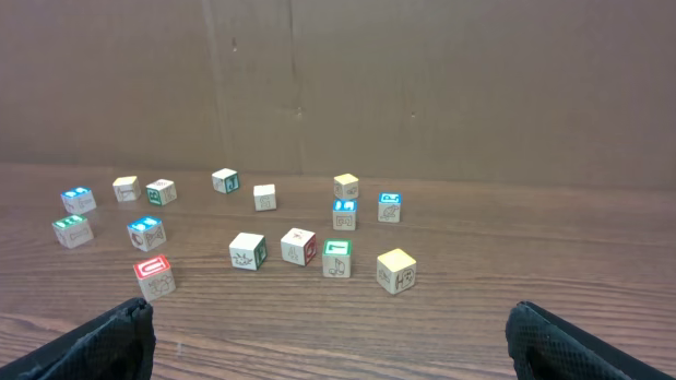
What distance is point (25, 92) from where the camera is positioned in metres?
0.717

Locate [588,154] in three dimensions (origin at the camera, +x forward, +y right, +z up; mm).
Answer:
(560, 399, 57)

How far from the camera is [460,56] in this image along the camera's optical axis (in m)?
0.528

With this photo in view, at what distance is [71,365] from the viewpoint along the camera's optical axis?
0.066 m

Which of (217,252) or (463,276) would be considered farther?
(217,252)

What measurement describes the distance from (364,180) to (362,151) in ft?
0.170

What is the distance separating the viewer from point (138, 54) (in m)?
0.620

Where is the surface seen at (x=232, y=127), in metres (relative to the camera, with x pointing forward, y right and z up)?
(0.642, -0.192, 0.114)

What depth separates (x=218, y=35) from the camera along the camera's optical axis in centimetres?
57.4

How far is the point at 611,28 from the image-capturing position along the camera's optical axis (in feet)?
1.581

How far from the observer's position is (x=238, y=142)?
654mm

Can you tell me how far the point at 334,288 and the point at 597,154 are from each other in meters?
0.483

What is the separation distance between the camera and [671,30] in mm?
473

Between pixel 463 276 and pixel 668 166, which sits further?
pixel 668 166

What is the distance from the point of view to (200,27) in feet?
1.885

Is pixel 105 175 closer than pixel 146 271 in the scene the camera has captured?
No

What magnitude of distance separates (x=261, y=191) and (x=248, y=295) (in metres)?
0.189

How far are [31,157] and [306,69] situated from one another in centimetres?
69.0

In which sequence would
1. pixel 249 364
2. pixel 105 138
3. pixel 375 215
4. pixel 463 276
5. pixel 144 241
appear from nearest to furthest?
pixel 249 364 < pixel 463 276 < pixel 144 241 < pixel 375 215 < pixel 105 138

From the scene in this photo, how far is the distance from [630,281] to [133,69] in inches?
31.27

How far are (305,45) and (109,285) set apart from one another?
424mm

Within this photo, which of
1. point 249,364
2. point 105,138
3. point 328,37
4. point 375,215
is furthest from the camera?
point 105,138

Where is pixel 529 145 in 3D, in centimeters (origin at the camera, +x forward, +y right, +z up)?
(56.9, 30.9, 7.2)
